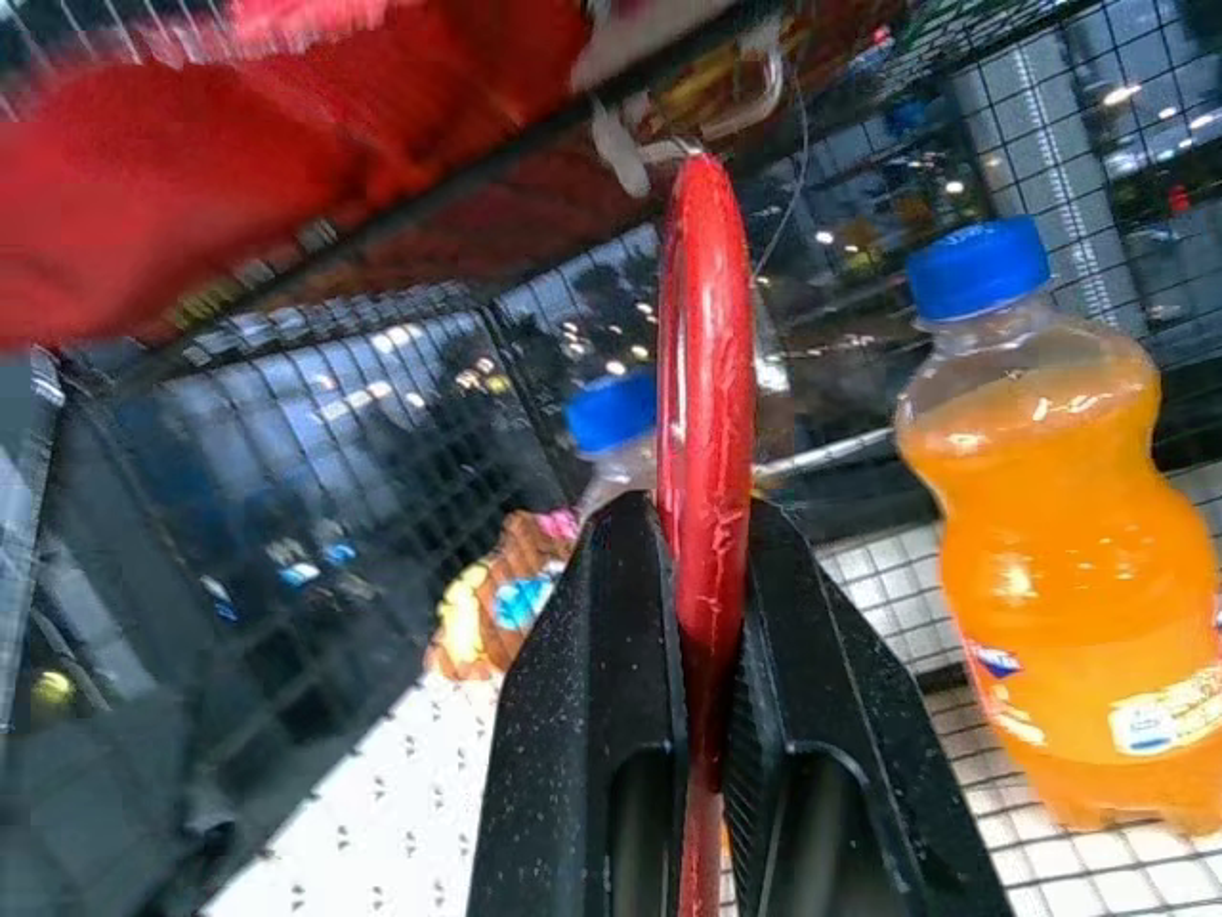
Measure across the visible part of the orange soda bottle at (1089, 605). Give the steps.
Actual size ≈ 15.6 cm
Edge pixels: (967, 229), (1159, 818)
Size in the image = √((1159 - 967)² + (818 - 229)²) = 620 px
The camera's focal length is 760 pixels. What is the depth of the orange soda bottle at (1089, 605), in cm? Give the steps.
Depth = focal length · actual size / size in the image = 760 · 15.6 / 620 = 19.1 cm
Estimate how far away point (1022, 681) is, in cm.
18.9
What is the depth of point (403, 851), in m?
0.35
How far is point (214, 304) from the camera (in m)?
0.13
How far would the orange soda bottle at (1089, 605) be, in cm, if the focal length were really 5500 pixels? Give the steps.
Depth = focal length · actual size / size in the image = 5500 · 15.6 / 620 = 138.4 cm
